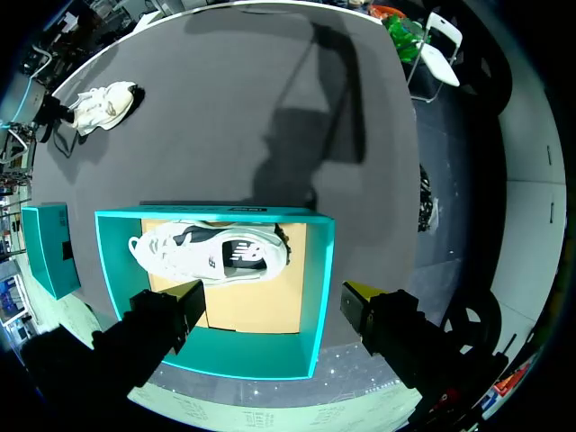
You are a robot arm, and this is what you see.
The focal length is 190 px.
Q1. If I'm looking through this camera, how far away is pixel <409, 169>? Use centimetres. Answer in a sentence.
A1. Relative to the camera, pixel <409, 169> sits at a depth of 36.0 centimetres.

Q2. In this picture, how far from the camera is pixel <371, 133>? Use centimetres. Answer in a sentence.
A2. Along the camera's viewing axis, pixel <371, 133> is 34.8 centimetres out.

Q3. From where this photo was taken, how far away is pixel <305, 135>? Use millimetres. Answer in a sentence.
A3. From the viewpoint of this photo, pixel <305, 135> is 344 millimetres away.

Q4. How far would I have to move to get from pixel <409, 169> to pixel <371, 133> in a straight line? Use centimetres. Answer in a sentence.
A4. The distance of pixel <409, 169> from pixel <371, 133> is about 12.8 centimetres.

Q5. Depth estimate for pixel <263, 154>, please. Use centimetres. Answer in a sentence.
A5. The camera sees pixel <263, 154> at a depth of 34.4 centimetres.

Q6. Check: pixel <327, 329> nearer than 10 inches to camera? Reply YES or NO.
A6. NO

